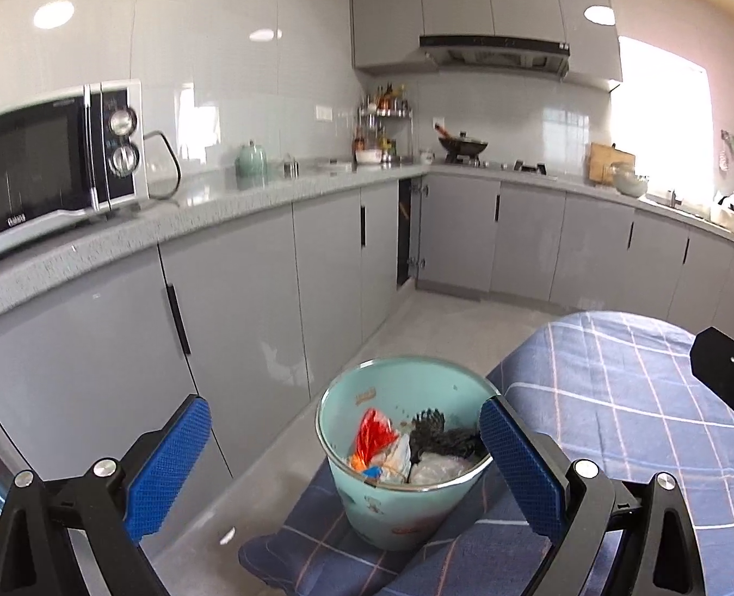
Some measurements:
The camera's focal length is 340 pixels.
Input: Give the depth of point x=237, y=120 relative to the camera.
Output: About 1.21 meters
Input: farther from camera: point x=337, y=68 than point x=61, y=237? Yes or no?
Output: Yes
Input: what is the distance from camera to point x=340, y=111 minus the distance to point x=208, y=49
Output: About 0.95 meters
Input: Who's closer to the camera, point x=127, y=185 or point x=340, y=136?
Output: Point x=127, y=185
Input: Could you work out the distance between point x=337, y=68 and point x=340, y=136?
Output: About 0.47 meters
